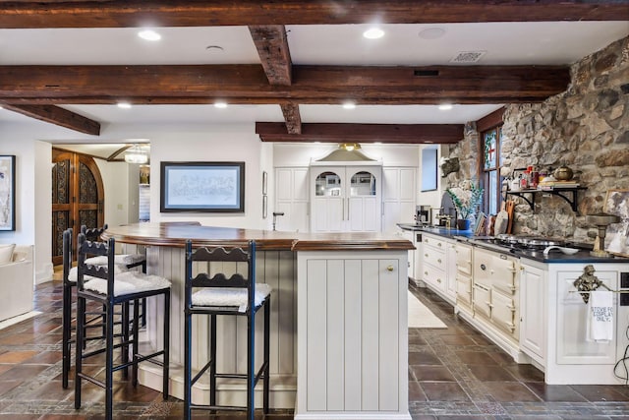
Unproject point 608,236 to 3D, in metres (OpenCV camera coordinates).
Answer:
(2.21, 0.20, 2.77)

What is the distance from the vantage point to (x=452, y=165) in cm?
575

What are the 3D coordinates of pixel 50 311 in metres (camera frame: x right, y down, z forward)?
(-3.05, 1.17, 4.27)

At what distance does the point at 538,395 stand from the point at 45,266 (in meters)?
6.64

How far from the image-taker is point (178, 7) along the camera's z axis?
1.95 meters

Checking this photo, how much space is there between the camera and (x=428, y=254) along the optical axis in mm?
5156

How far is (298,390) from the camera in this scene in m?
2.08

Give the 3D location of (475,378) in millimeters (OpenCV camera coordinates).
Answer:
(1177, 1231, 2701)

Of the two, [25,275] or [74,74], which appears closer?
[74,74]

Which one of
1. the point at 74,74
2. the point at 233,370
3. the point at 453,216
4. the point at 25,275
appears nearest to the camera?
the point at 233,370

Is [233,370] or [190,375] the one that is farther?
[233,370]

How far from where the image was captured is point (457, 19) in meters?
2.04

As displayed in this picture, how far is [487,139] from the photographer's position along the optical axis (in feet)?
17.0

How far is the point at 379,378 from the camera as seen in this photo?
2.06 metres

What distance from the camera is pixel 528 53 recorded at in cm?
302

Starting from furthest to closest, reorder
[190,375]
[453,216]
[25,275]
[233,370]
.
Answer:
[453,216] → [25,275] → [233,370] → [190,375]

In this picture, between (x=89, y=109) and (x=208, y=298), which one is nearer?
(x=208, y=298)

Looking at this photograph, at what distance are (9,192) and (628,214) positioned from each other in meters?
7.38

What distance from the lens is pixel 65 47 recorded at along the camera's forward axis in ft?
9.64

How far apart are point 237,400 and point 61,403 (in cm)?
113

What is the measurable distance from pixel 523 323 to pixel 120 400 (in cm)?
293

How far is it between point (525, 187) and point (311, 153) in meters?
4.39

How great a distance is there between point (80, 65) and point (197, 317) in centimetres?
259
